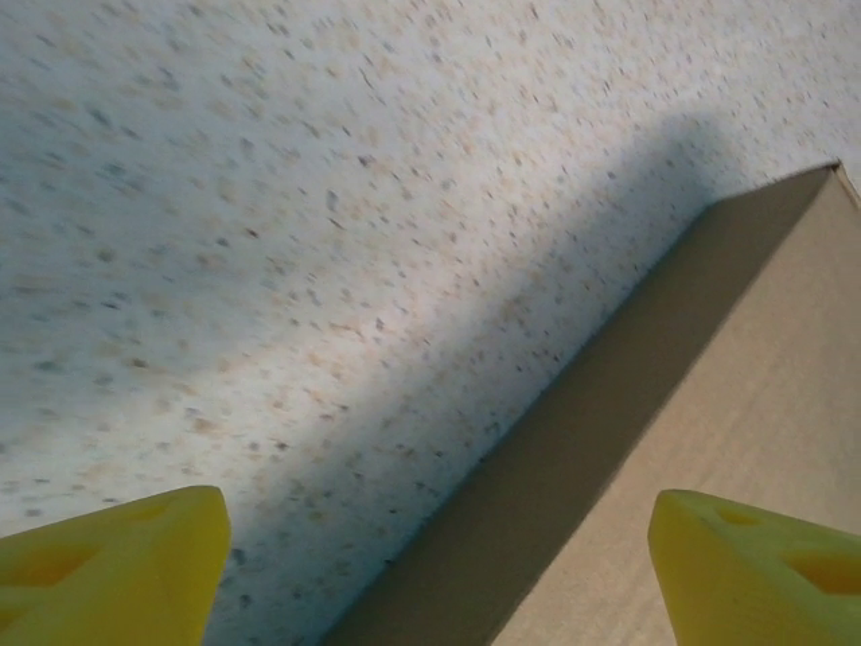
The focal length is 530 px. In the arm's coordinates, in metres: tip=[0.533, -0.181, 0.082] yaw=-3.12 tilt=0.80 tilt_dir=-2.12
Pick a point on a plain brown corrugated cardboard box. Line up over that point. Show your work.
Plain brown corrugated cardboard box: pixel (719, 384)
Spot straight below the gripper: (329, 476)
Offset right in the picture ≈ 0.099 m
Offset up in the picture ≈ 0.027 m
Picture right, in the arm's axes = (cos(yaw), sin(yaw)) = (cos(-3.12), sin(-3.12)) = (-1.000, -0.022)
Picture up, in the arm's axes = (-sin(yaw), cos(yaw)) = (0.022, -1.000)
Move = offset right × picture right + offset up × picture up = 0.099 × (-1.000, -0.022) + 0.027 × (0.022, -1.000) = (-0.098, -0.029) m
New position = tip + move = (0.533, -0.181) + (-0.098, -0.029) = (0.435, -0.210) m
Distance to move = √((-0.098)² + (-0.029)²) = 0.102 m
Lined up already (within 0.02 m)? 0.102 ≥ 0.02, so no
